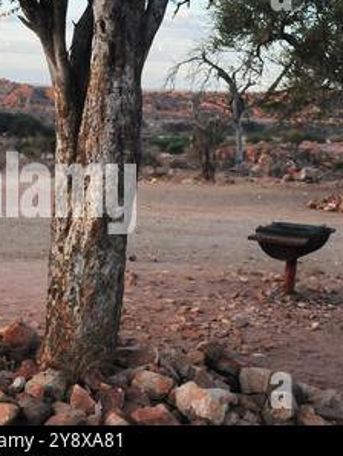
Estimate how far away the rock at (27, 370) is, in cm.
437.5
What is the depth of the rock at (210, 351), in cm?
468.0
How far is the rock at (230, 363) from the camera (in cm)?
459.4
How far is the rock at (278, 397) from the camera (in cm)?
410.2
